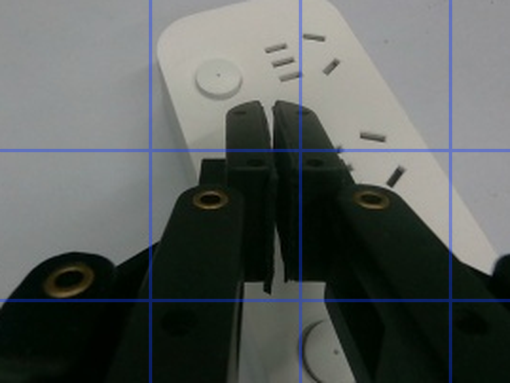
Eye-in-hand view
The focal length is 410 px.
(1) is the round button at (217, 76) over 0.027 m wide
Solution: Nope
